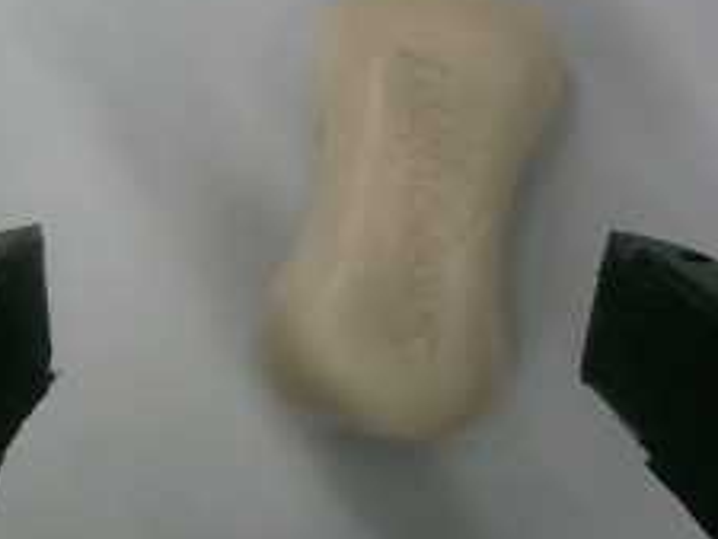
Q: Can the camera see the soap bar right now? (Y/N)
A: Y
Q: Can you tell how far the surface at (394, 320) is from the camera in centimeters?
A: 13.7
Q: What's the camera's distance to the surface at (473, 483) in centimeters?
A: 17.2
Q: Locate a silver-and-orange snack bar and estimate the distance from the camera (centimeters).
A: not in view
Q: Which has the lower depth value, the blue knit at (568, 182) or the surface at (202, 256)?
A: can't see any blue knit
